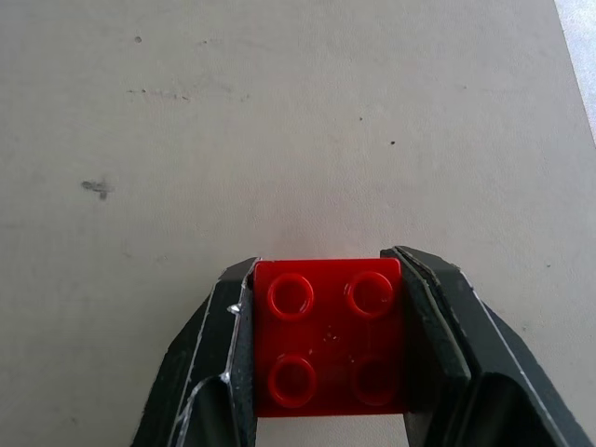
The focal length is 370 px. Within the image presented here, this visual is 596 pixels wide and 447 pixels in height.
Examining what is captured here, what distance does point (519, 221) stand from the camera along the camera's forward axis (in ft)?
0.395

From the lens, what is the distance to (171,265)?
0.105m

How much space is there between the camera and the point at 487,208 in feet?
0.396

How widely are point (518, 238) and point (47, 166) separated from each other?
0.492 feet

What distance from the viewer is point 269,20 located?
13.2 cm

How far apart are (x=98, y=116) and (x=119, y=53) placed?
25mm

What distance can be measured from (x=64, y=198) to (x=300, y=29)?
9.8 centimetres

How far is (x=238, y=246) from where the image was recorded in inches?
4.28

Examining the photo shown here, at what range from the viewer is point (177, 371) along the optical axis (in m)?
0.061

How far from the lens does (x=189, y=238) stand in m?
0.108

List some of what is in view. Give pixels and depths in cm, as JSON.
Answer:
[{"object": "red cube", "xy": [331, 346], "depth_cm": 7.4}]

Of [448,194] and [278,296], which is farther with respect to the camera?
[448,194]

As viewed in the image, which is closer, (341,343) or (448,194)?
(341,343)

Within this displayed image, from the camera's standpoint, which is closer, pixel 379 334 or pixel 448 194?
pixel 379 334

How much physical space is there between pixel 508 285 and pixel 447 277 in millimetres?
56

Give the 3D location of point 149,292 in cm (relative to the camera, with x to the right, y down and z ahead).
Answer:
(-4.0, 1.9, 10.1)

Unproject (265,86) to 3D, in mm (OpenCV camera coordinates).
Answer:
(-9, -47, 125)

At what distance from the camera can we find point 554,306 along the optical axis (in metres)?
0.112
